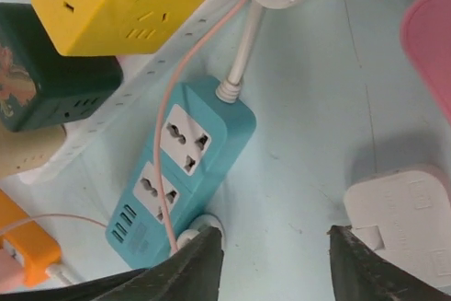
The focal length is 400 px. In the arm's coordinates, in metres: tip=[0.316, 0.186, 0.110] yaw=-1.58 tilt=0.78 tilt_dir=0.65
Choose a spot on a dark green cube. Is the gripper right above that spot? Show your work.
Dark green cube: pixel (48, 88)
Spot straight below the gripper: (353, 184)
Offset right in the picture ≈ -0.147 m
Offset up in the picture ≈ 0.050 m
Picture right, in the arm's axes = (cos(yaw), sin(yaw)) = (cos(-1.58), sin(-1.58)) = (-0.009, -1.000)
Picture up, in the arm's axes = (-sin(yaw), cos(yaw)) = (1.000, -0.009)
Move = offset right × picture right + offset up × picture up = -0.147 × (-0.009, -1.000) + 0.050 × (1.000, -0.009) = (0.051, 0.147) m
Goal = tip + move = (0.316, 0.186) + (0.051, 0.147) = (0.367, 0.333) m
Length of the move = √(0.051² + 0.147²) = 0.156 m
Lined up (within 0.02 m)? 0.156 ≥ 0.02, so no
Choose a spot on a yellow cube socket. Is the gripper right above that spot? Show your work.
Yellow cube socket: pixel (112, 10)
Spot straight below the gripper: (353, 184)
Offset right in the picture ≈ -0.089 m
Offset up in the picture ≈ 0.085 m
Picture right, in the arm's axes = (cos(yaw), sin(yaw)) = (cos(-1.58), sin(-1.58)) = (-0.009, -1.000)
Picture up, in the arm's axes = (-sin(yaw), cos(yaw)) = (1.000, -0.009)
Move = offset right × picture right + offset up × picture up = -0.089 × (-0.009, -1.000) + 0.085 × (1.000, -0.009) = (0.086, 0.088) m
Goal = tip + move = (0.316, 0.186) + (0.086, 0.088) = (0.402, 0.274) m
Length of the move = √(0.086² + 0.088²) = 0.123 m
Lined up (within 0.02 m)? 0.123 ≥ 0.02, so no
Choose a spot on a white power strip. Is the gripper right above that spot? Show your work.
White power strip: pixel (142, 65)
Spot straight below the gripper: (353, 184)
Offset right in the picture ≈ -0.134 m
Offset up in the picture ≈ 0.062 m
Picture right, in the arm's axes = (cos(yaw), sin(yaw)) = (cos(-1.58), sin(-1.58)) = (-0.009, -1.000)
Picture up, in the arm's axes = (-sin(yaw), cos(yaw)) = (1.000, -0.009)
Move = offset right × picture right + offset up × picture up = -0.134 × (-0.009, -1.000) + 0.062 × (1.000, -0.009) = (0.063, 0.133) m
Goal = tip + move = (0.316, 0.186) + (0.063, 0.133) = (0.379, 0.319) m
Length of the move = √(0.063² + 0.133²) = 0.147 m
Lined up (within 0.02 m)? 0.147 ≥ 0.02, so no
